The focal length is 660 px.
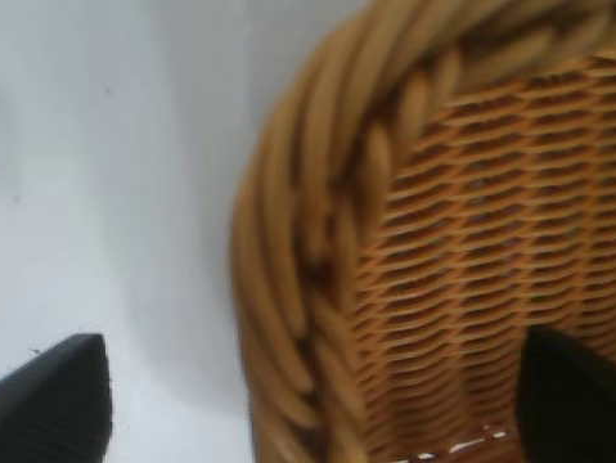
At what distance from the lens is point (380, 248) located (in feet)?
0.617

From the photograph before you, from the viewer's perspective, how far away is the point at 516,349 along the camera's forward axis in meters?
0.223

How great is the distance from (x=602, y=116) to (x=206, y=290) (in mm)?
126

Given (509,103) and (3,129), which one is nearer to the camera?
(3,129)

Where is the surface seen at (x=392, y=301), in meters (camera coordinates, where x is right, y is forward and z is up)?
(0.025, 0.196, -0.021)

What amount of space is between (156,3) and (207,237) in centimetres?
6.0

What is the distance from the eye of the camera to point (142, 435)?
0.650 ft

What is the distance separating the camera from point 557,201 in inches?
7.95

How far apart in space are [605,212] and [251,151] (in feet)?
0.384

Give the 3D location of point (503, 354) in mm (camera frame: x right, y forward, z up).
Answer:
(65, 221, -41)

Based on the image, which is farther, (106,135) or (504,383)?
(504,383)

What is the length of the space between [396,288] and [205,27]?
0.295 ft

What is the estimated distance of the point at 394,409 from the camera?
0.215 m

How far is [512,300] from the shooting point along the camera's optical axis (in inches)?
8.38

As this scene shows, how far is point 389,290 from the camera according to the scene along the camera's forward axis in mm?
194

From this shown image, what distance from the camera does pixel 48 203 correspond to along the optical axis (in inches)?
6.40

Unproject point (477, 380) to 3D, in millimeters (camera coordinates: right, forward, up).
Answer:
(57, 222, -50)

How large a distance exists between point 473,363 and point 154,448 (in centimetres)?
10.4

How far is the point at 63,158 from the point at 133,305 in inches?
1.72

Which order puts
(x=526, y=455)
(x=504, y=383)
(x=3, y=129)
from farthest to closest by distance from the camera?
1. (x=504, y=383)
2. (x=3, y=129)
3. (x=526, y=455)

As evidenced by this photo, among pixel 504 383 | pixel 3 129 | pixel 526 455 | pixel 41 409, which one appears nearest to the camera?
pixel 41 409

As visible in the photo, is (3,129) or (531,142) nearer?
(3,129)

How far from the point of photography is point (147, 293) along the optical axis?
7.12 inches
